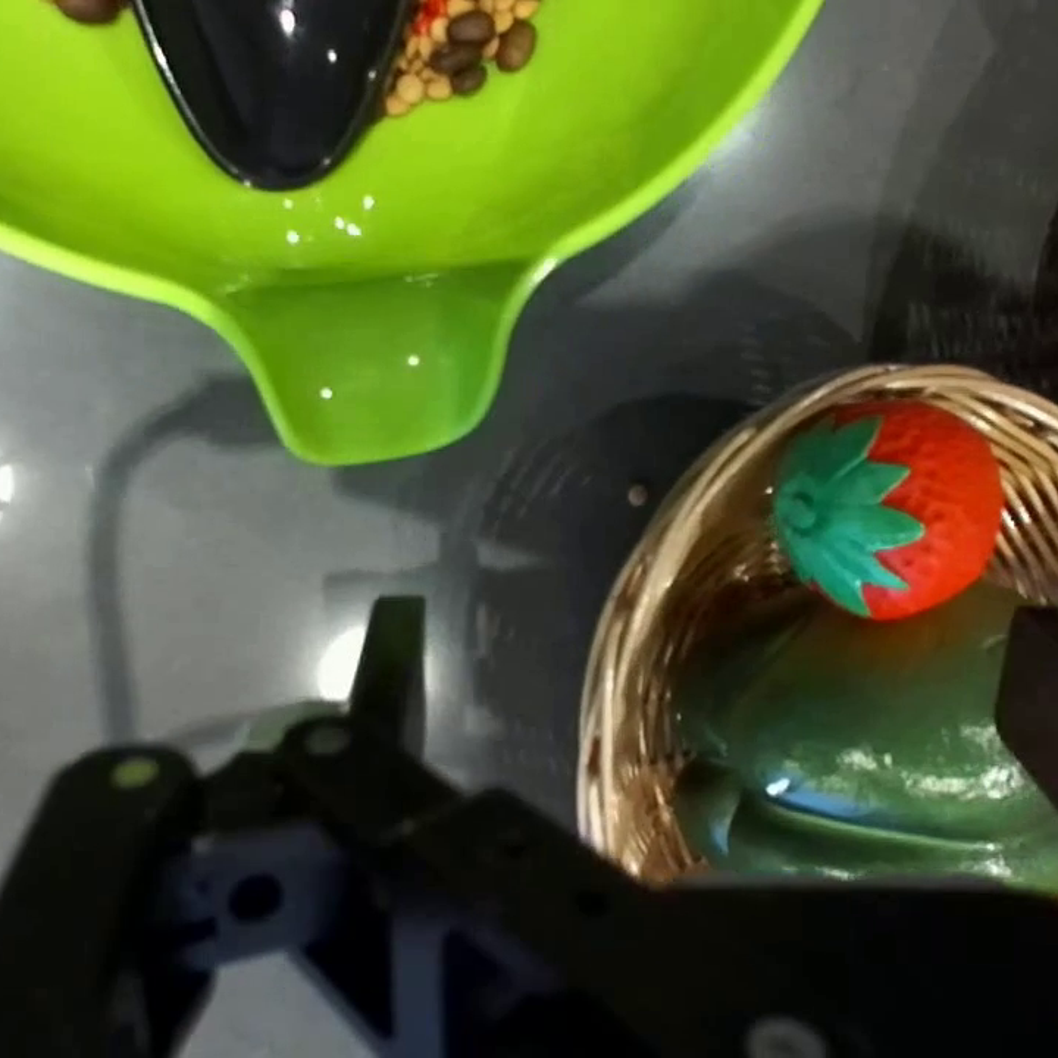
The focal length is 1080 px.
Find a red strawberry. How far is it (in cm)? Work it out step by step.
Pixel: (889, 487)
Endpoints: (778, 536), (999, 481)
Apparent span = √((999 − 778)² + (536 − 481)²) = 228 px
Real span ≈ 4.4 cm
Distance from the camera = focal length × real span ÷ apparent span = 1080 × 4.4 ÷ 228 = 20.8 cm
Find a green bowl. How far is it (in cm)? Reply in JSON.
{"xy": [360, 276], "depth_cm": 19.8}
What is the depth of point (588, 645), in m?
0.281
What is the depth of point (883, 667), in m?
0.220
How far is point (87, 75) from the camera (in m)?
0.209
